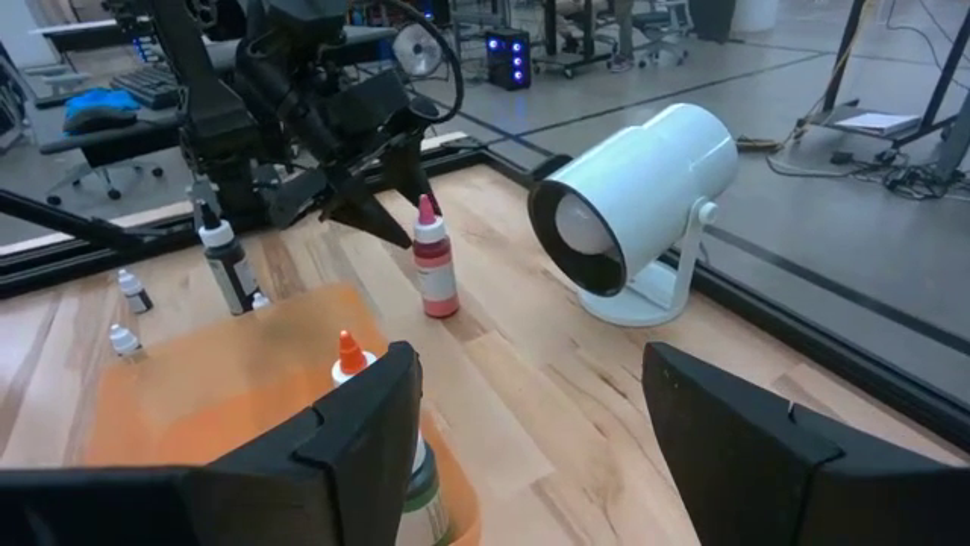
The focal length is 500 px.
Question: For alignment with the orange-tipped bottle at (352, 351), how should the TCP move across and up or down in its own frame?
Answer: You'd move 77 millimetres left and 63 millimetres down.

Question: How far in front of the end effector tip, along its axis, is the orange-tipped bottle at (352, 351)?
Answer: I'd say 116 millimetres.

